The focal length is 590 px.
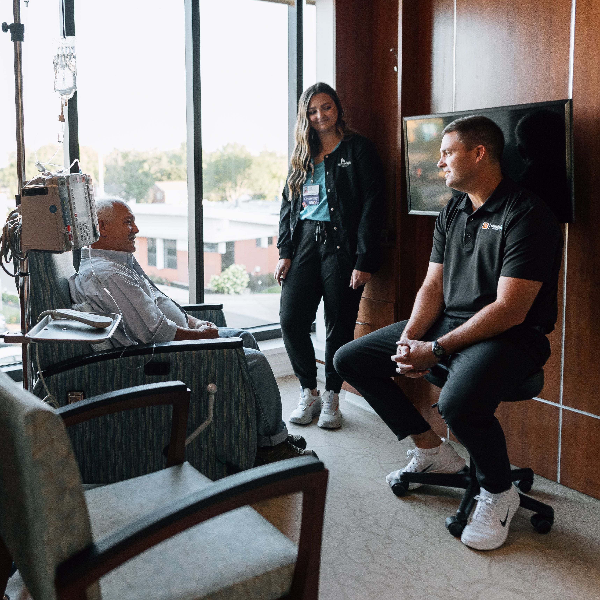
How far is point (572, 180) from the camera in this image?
210cm

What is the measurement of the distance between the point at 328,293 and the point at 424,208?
650 mm

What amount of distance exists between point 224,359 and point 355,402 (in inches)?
57.0

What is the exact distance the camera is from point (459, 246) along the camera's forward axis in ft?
7.40

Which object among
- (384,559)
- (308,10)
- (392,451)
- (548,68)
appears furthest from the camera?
(308,10)

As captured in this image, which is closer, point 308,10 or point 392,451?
point 392,451

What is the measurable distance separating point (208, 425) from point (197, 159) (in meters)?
1.96

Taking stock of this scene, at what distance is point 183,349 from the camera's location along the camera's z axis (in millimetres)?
2035

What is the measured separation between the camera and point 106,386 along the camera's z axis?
1.97 meters

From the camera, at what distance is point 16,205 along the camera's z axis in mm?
1812

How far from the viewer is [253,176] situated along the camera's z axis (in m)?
3.88

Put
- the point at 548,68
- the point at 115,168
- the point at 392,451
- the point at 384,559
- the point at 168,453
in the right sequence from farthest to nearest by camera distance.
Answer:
the point at 115,168 > the point at 392,451 > the point at 548,68 > the point at 384,559 > the point at 168,453

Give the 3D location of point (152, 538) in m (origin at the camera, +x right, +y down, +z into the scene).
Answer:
(-0.25, 0.40, 0.99)

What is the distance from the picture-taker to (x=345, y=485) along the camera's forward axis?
2.40 m

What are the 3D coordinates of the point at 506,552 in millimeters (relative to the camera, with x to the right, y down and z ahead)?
(678, 829, 1934)

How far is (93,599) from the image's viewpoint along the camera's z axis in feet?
3.20

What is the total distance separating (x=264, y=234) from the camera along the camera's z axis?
4016 mm

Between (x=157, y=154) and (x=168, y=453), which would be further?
(x=157, y=154)

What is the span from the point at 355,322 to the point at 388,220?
553mm

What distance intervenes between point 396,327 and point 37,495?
1715mm

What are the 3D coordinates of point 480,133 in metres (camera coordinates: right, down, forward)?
(0.66, -0.61, 2.15)

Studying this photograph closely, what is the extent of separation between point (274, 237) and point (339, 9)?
60.1 inches

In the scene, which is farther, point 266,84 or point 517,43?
point 266,84
